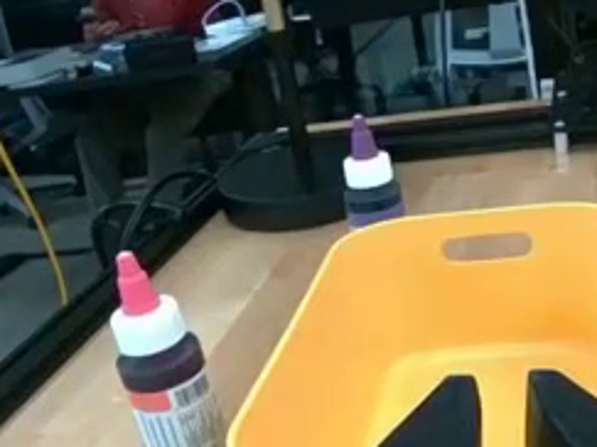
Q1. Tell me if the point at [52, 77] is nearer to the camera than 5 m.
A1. Yes

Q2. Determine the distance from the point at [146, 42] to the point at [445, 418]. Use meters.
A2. 2.372 m

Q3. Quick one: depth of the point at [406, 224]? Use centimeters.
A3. 39.8 cm

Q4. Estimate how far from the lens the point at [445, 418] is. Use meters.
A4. 0.084 m

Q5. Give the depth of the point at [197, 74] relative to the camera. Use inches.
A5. 90.0 in

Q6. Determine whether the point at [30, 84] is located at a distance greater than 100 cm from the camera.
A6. Yes

